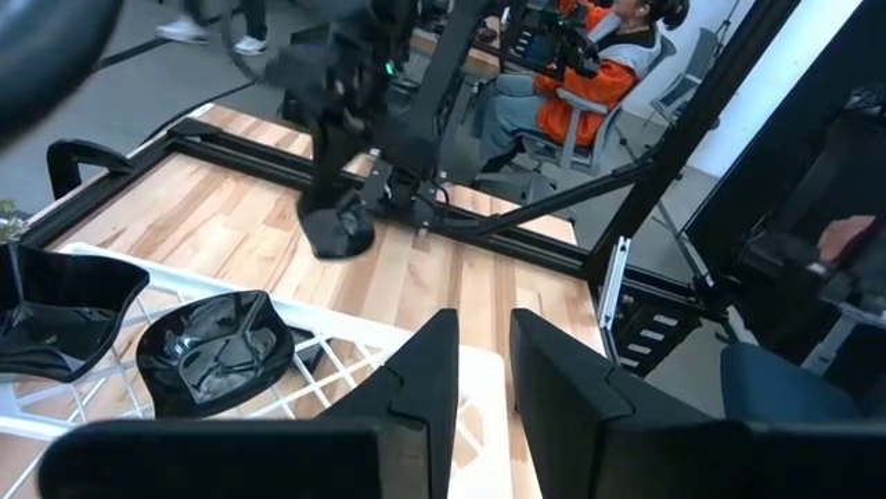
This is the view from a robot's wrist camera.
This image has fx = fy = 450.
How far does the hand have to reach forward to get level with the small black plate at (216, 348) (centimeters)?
14.9
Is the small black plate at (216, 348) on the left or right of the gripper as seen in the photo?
left
